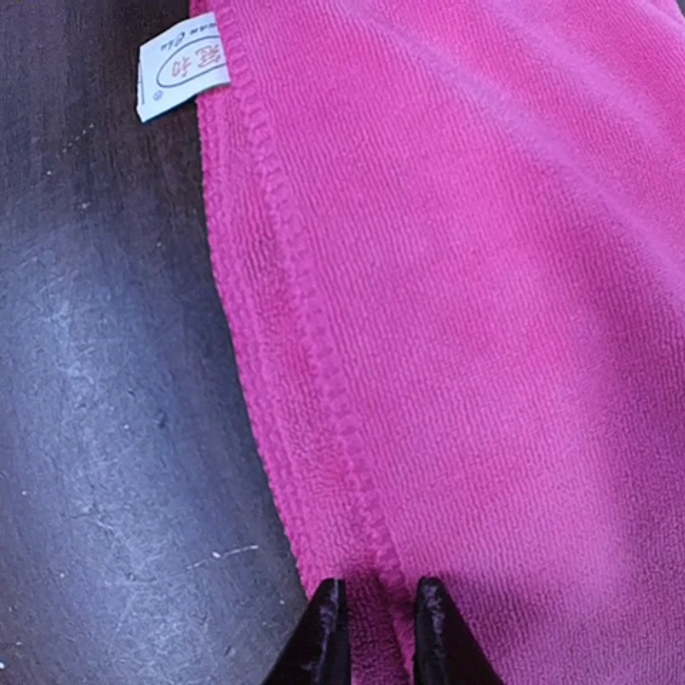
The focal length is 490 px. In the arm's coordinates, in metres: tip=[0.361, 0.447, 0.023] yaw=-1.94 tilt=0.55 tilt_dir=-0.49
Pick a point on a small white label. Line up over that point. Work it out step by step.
Small white label: at (183, 63)
Spot straight below the gripper: (382, 596)
Gap right in the picture ≈ -0.048 m
Gap up in the picture ≈ 0.123 m
Picture right, in the arm's axes = (cos(yaw), sin(yaw)) = (cos(-1.94), sin(-1.94)) = (-0.361, -0.933)
Picture up, in the arm's axes = (-sin(yaw), cos(yaw)) = (0.933, -0.361)
Move = gap right × picture right + gap up × picture up = -0.048 × (-0.361, -0.933) + 0.123 × (0.933, -0.361) = (0.132, 0.000) m
New position = tip + move = (0.361, 0.447) + (0.132, 0.000) = (0.493, 0.447) m
Length of the move = √(0.132² + 0.000²) = 0.132 m
Lined up already (within 0.02 m)? 0.132 ≥ 0.02, so no
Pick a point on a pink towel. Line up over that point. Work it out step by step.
Pink towel: at (508, 260)
Spot straight below the gripper: (382, 596)
Gap right in the picture ≈ 0.028 m
Gap up in the picture ≈ 0.072 m
Picture right, in the arm's axes = (cos(yaw), sin(yaw)) = (cos(-1.94), sin(-1.94)) = (-0.361, -0.933)
Picture up, in the arm's axes = (-sin(yaw), cos(yaw)) = (0.933, -0.361)
Move = gap right × picture right + gap up × picture up = 0.028 × (-0.361, -0.933) + 0.072 × (0.933, -0.361) = (0.057, -0.052) m
New position = tip + move = (0.361, 0.447) + (0.057, -0.052) = (0.418, 0.395) m
Length of the move = √(0.057² + (-0.052)²) = 0.077 m
Lined up already (within 0.02 m)? 0.077 ≥ 0.02, so no
